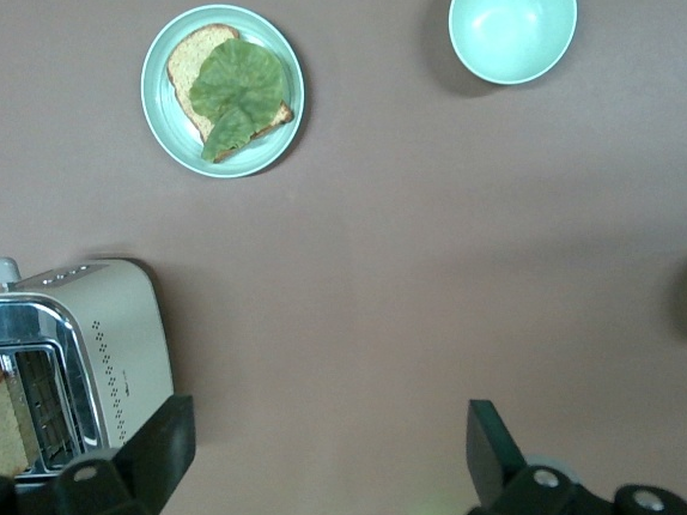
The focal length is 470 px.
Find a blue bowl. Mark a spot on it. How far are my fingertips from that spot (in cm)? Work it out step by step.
Where the fingertips would meet: at (331, 424), depth: about 16.4 cm
Blue bowl: at (515, 4), depth: about 53.0 cm
Forward = object depth - fingertip depth = 53.0 - 16.4 = 36.6 cm
Right of the fingertips: about 18.8 cm
Down from the fingertips: about -34.4 cm
Straight-line distance = sqrt(forward^2 + right^2 + down^2) = sqrt(36.6^2 + 18.8^2 + (-34.4)^2) = 53.6 cm
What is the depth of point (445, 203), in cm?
59.1
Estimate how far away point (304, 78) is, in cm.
56.9
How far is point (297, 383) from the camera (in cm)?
65.4
